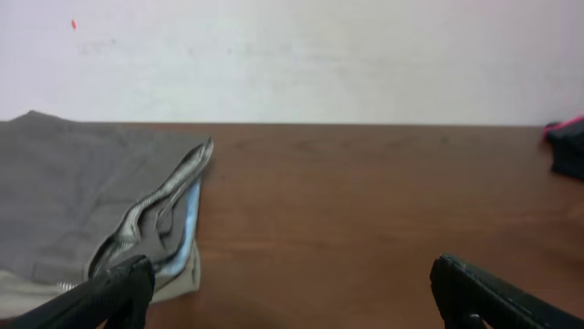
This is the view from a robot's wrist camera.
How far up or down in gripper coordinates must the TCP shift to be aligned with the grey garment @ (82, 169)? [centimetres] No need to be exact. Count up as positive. -7
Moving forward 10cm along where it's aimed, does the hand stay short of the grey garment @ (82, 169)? yes
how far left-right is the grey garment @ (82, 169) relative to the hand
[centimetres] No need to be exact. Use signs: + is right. -22
